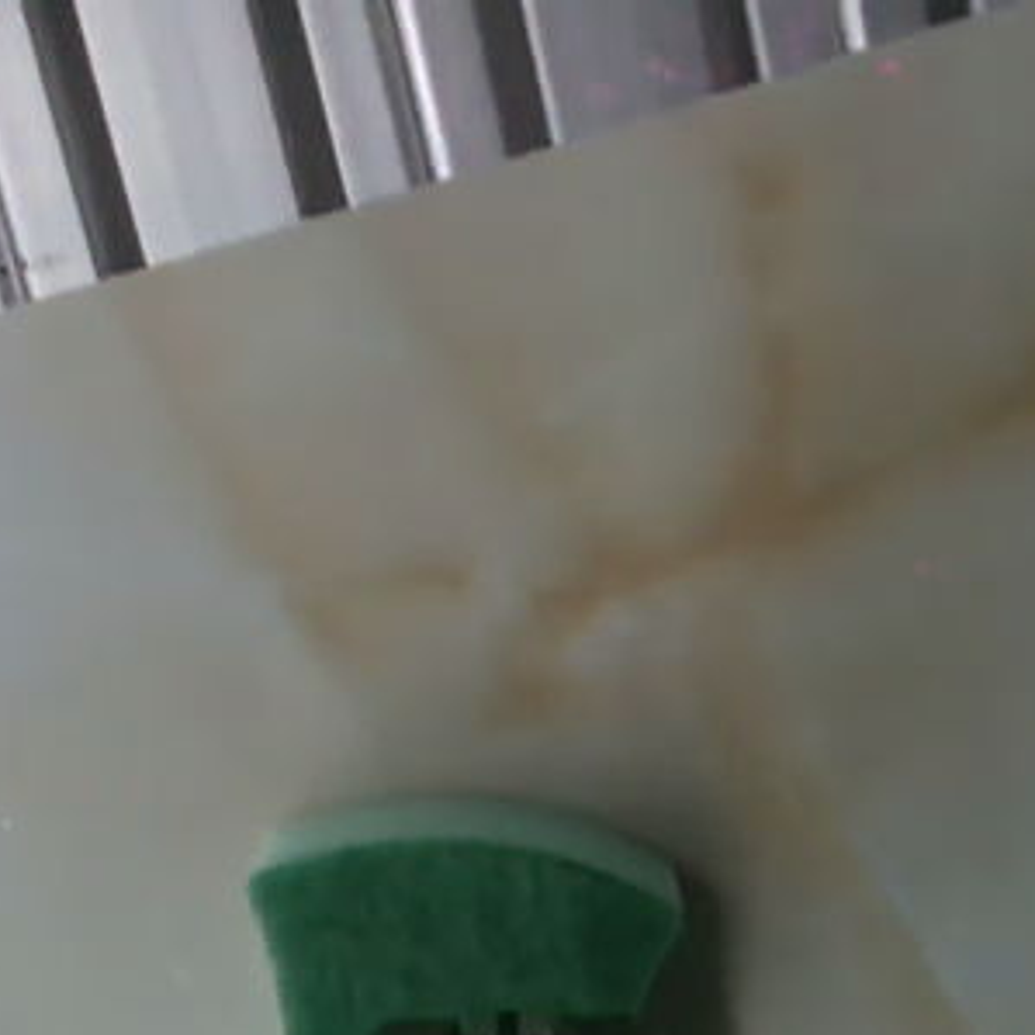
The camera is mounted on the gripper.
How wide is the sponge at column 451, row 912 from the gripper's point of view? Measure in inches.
~1.6 inches
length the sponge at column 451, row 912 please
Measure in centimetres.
~7.5 centimetres
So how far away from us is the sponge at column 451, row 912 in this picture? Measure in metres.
~0.283 metres
